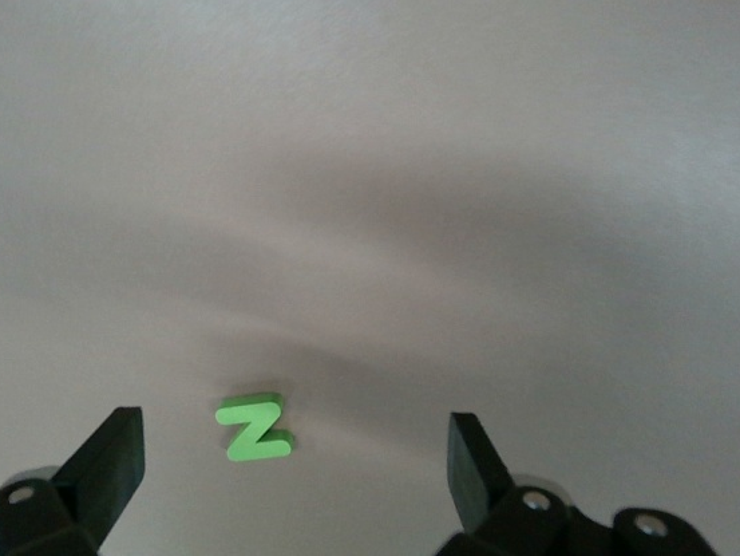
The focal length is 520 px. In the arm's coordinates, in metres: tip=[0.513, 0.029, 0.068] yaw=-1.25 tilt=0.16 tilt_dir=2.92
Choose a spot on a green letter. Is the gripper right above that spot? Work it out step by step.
Green letter: pixel (258, 411)
Going straight down, the gripper lands at: (321, 336)
Offset right in the image: about -0.030 m
Offset up in the image: about -0.036 m
Image right, in the arm's axes = (cos(yaw), sin(yaw)) = (cos(-1.25), sin(-1.25)) = (0.315, -0.949)
Image up, in the arm's axes = (-sin(yaw), cos(yaw)) = (0.949, 0.315)
Move = offset right * image right + offset up * image up = -0.030 * (0.315, -0.949) + (-0.036) * (0.949, 0.315) = (-0.044, 0.017) m
Target = tip + move = (0.513, 0.029) + (-0.044, 0.017) = (0.469, 0.046) m
Distance to move = sqrt((-0.044)^2 + 0.017^2) = 0.047 m
Lined up (within 0.02 m)? 0.047 >= 0.02, so no
